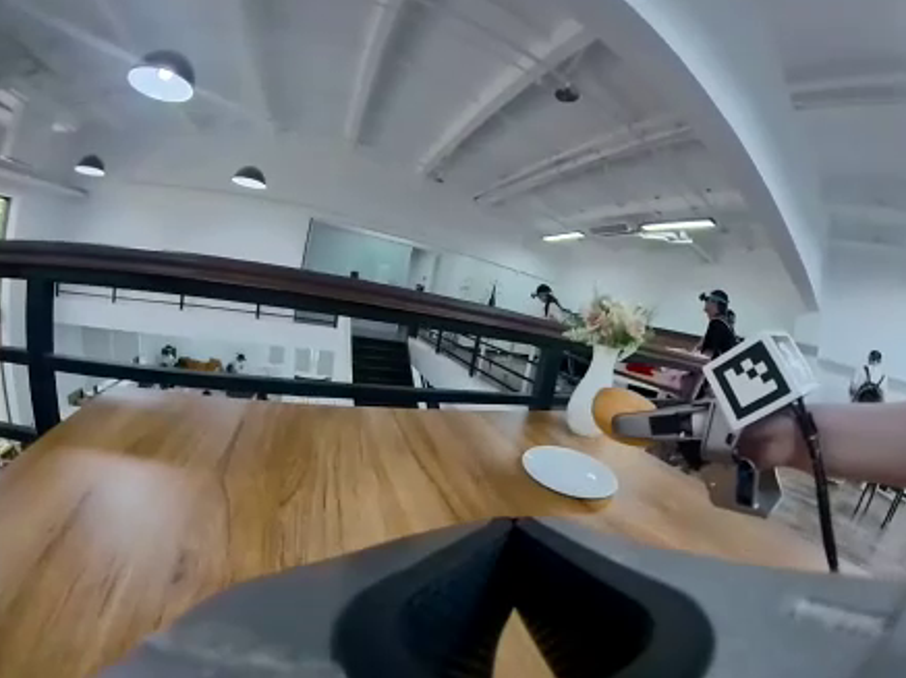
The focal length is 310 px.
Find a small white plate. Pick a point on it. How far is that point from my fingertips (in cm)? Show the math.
Where the fingertips would meet: pixel (522, 499), depth ≈ 11.0 cm
Small white plate: pixel (562, 469), depth ≈ 47.9 cm
Ahead = object depth - fingertip depth = 47.9 - 11.0 = 36.9 cm
Right of the fingertips ≈ 9.0 cm
Down from the fingertips ≈ 13.0 cm
Straight-line distance = √(ahead² + right² + down²) = √(36.9² + 9.0² + 13.0²) = 40.1 cm
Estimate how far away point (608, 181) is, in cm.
405.9
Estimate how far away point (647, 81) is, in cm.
104.8
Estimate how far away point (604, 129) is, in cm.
310.1
